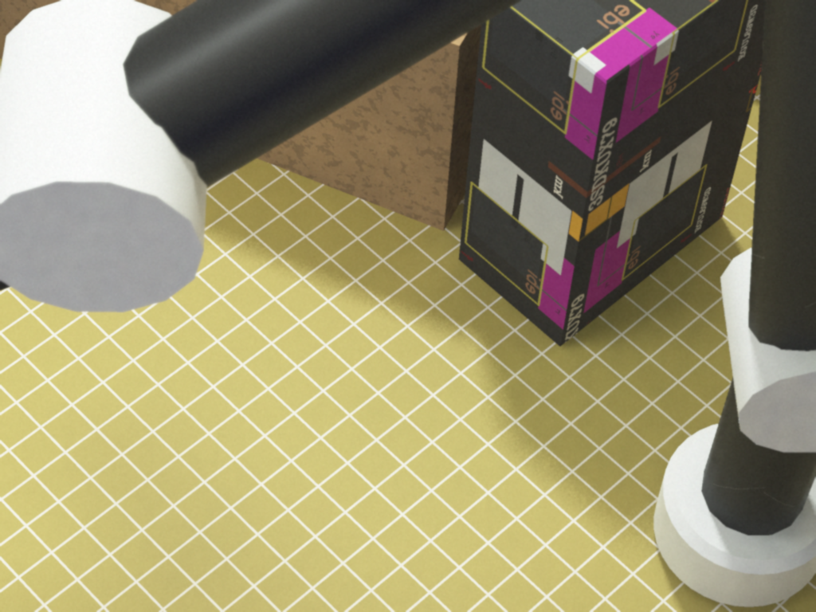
Operator: Depth of point (154,525) from the viewer, in inches?
Robot: That's 31.7 inches.
Operator: Give me the depth of point (181,1). Give it in inches.
Robot: The depth is 33.5 inches.
Operator: Quick one: depth of point (35,385), in inches?
Robot: 33.1 inches from the camera.
Operator: What distance is point (213,30) from the camera at, in inches?
Robot: Estimated at 18.5 inches.
Operator: Depth check: which is nearer the camera, point (284,406) or point (487,17)?
Robot: It looks like point (487,17) is nearer.
Operator: Tell me the distance from the viewpoint to point (331,589). Give it in inches.
Robot: I'd estimate 31.1 inches.
Operator: From point (284,406), how far is point (487,17), in inches?
Robot: About 15.0 inches apart.
